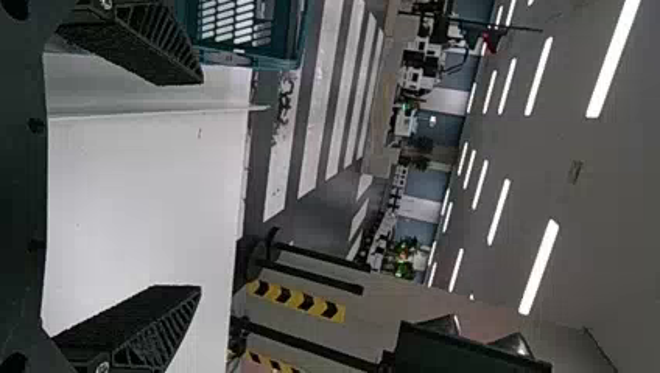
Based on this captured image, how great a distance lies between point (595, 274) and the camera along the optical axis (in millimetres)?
2804

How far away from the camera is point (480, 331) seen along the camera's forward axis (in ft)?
8.425

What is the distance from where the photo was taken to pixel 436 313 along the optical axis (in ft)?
8.964

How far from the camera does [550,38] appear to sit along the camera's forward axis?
5.384m

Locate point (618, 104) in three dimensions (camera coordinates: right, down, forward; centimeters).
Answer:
(262.7, -73.1, 304.4)

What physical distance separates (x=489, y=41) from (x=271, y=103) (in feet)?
16.040

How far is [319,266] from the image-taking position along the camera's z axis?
10.762 feet

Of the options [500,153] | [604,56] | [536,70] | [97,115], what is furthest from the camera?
[500,153]

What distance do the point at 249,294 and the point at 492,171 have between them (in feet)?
21.077

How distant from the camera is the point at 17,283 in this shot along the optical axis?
0.398ft

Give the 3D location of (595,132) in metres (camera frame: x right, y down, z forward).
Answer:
(2.656, -0.523, 3.347)

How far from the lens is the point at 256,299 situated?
2.767 m

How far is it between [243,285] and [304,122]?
150.9 centimetres

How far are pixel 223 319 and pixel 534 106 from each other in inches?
242.14

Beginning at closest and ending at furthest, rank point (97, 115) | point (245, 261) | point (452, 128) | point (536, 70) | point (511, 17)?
point (97, 115) → point (245, 261) → point (536, 70) → point (511, 17) → point (452, 128)

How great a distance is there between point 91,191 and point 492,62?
12141mm

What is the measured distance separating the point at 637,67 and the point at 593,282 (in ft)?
6.192

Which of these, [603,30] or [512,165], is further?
[512,165]

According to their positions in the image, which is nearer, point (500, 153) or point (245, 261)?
point (245, 261)

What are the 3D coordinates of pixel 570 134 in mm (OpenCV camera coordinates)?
(2801, -590, 3899)

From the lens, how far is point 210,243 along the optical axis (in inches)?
24.20

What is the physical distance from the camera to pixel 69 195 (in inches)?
13.47

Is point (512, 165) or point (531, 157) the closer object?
point (531, 157)
